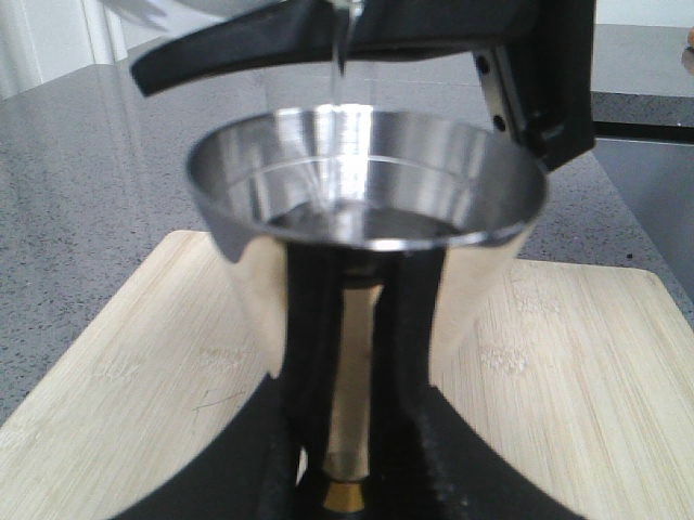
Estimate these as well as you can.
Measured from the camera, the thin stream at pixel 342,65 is 0.103 m away.
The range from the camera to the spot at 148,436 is 0.198 m.
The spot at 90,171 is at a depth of 0.443 m.
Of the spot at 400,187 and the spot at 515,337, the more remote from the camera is the spot at 515,337.
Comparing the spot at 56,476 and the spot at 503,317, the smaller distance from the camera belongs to the spot at 56,476.
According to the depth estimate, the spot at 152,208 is 0.391 m from the camera.
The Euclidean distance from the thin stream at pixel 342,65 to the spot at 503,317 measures 0.188 m.
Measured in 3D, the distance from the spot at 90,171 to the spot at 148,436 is 0.310 m.
